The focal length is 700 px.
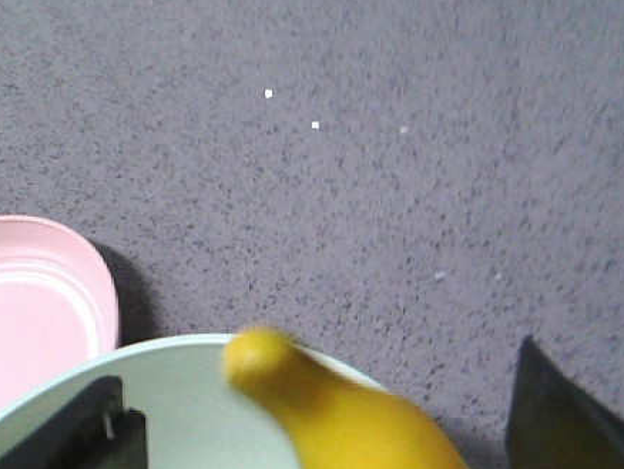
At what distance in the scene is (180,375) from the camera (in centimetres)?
22.4

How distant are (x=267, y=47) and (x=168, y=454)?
29.6 cm

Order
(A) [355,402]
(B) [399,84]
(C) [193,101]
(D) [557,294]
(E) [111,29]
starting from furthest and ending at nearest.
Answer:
1. (E) [111,29]
2. (C) [193,101]
3. (B) [399,84]
4. (D) [557,294]
5. (A) [355,402]

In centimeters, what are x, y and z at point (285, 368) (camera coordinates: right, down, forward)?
(-0.5, 2.5, 13.0)

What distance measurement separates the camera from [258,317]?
0.335 meters

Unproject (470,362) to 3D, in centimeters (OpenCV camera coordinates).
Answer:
(6.7, 5.4, 29.6)

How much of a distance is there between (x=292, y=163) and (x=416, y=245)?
9.4cm

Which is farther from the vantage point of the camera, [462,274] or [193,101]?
[193,101]

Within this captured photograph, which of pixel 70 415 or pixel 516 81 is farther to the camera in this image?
pixel 516 81

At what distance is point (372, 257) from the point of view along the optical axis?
1.119 feet

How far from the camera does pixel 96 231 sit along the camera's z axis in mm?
398

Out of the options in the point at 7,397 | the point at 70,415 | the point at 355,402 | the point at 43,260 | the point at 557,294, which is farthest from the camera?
the point at 43,260

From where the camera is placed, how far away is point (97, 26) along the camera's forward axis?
0.535 metres

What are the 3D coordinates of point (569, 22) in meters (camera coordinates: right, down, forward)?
(0.147, -0.121, 0.404)

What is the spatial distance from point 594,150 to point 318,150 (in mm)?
143

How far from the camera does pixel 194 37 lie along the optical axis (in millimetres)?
492

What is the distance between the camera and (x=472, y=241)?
1.088ft

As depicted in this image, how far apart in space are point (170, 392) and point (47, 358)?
0.475ft

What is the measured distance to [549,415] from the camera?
97 millimetres

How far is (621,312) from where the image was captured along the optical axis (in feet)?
0.958

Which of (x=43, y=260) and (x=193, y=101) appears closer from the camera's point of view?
(x=43, y=260)

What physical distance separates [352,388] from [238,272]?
0.217 metres

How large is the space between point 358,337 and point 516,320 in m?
0.069
